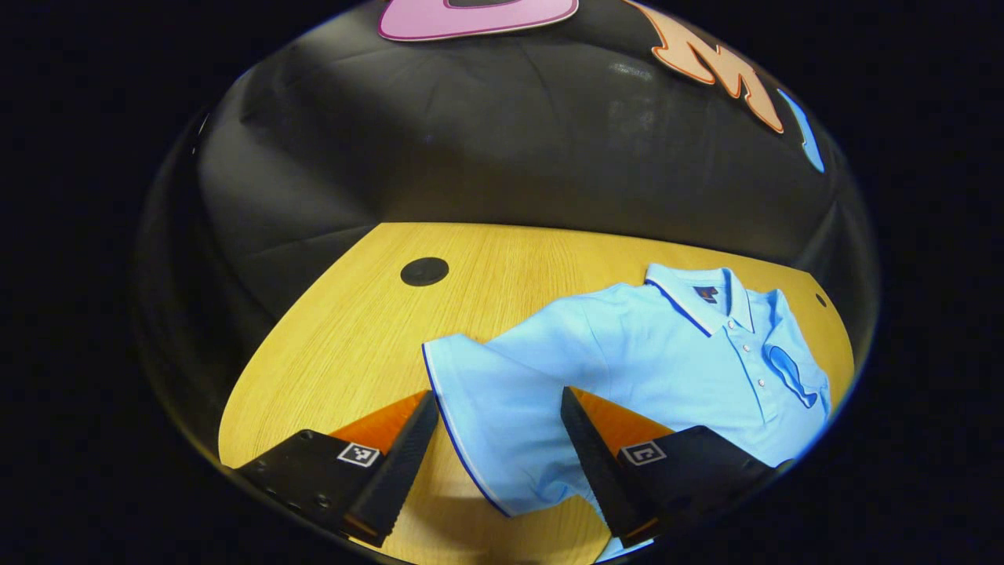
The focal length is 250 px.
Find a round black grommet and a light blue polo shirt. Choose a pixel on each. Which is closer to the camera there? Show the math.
Round black grommet: at (424, 271), depth: about 24.2 cm
Light blue polo shirt: at (643, 353), depth: about 16.2 cm
Compare the depths: 16.2 < 24.2
Answer: light blue polo shirt
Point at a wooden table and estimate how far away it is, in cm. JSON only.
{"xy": [353, 329], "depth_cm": 17.3}
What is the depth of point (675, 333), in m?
0.173
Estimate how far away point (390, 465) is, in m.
0.065
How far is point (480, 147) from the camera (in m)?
0.265
